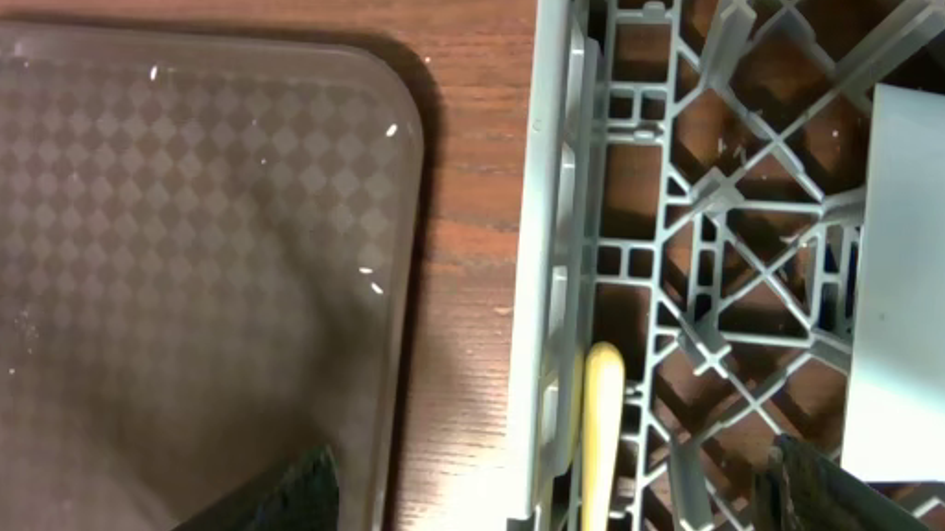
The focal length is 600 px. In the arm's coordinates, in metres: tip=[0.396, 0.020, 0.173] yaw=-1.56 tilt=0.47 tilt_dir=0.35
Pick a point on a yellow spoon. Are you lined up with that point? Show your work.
Yellow spoon: pixel (605, 384)
Going straight down, the gripper lands at: (604, 360)
Error right in the image ≈ 0.000 m
Error up in the image ≈ -0.010 m
Image right, in the arm's axes = (cos(yaw), sin(yaw)) = (cos(-1.56), sin(-1.56)) = (0.011, -1.000)
Image up, in the arm's axes = (-sin(yaw), cos(yaw)) = (1.000, 0.011)
Move = error right × image right + error up × image up = 0.000 × (0.011, -1.000) + (-0.010) × (1.000, 0.011) = (-0.010, 0.000) m
Goal = tip + move = (0.396, 0.020) + (-0.010, 0.000) = (0.386, 0.020) m
Distance to move = √((-0.010)² + 0.000²) = 0.010 m
Lined up (within 0.02 m)? 0.010 < 0.02, so yes
